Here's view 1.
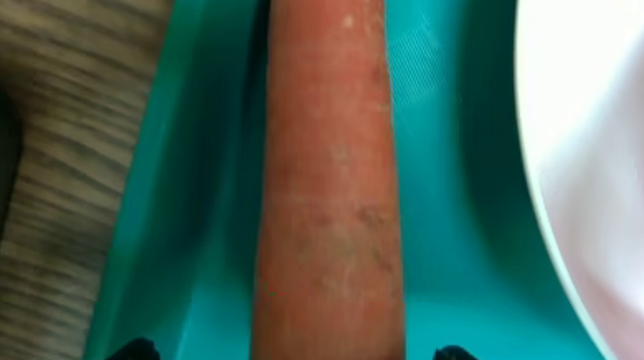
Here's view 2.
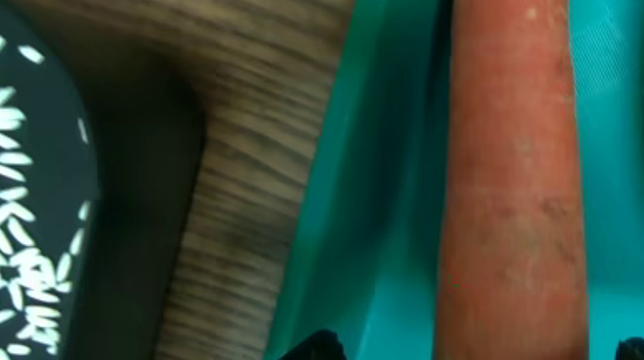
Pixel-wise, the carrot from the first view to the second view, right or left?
right
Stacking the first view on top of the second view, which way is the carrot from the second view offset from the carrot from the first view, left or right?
right
